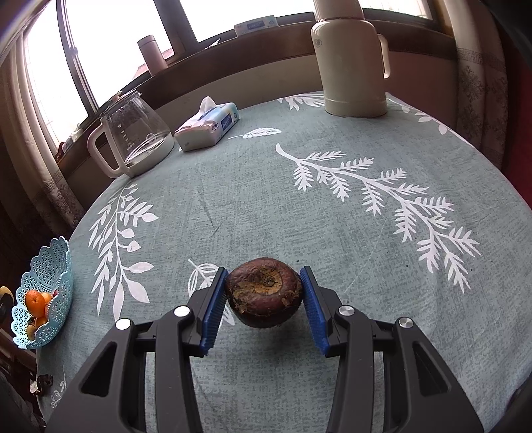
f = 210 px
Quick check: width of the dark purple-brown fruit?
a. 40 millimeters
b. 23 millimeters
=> a
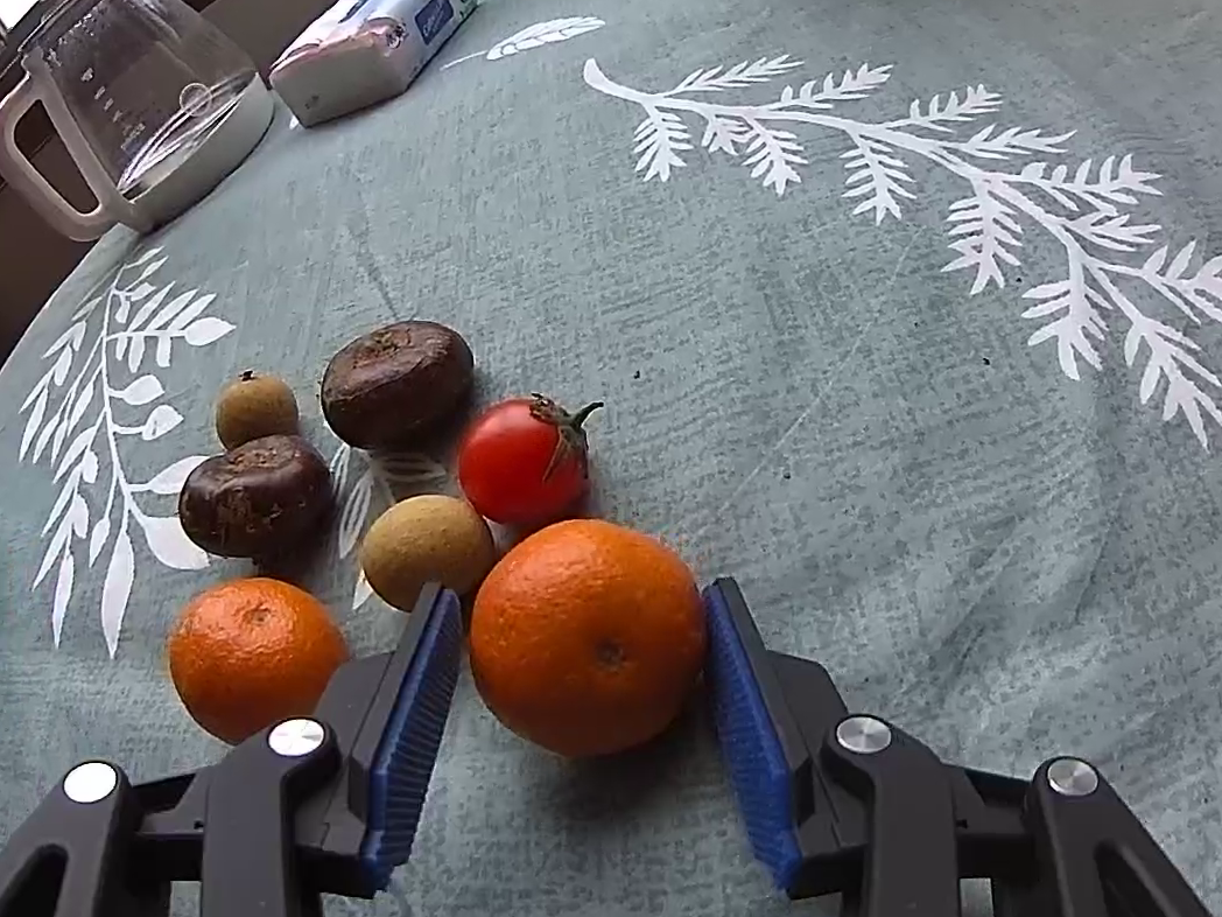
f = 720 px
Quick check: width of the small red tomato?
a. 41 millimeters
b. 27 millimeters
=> b
